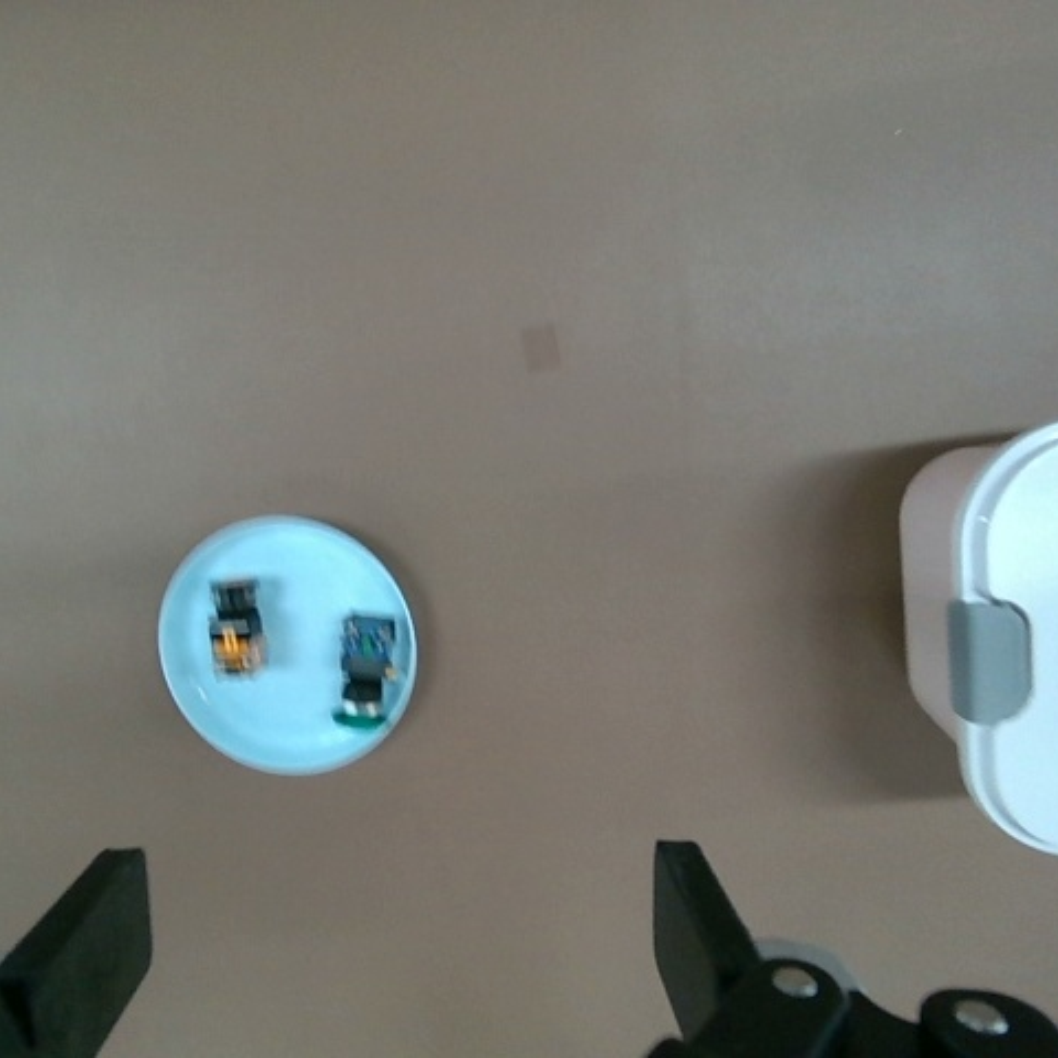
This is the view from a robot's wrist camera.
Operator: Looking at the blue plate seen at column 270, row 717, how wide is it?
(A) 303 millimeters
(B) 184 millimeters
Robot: (B) 184 millimeters
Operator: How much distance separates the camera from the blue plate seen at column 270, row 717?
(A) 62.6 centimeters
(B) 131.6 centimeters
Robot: (A) 62.6 centimeters
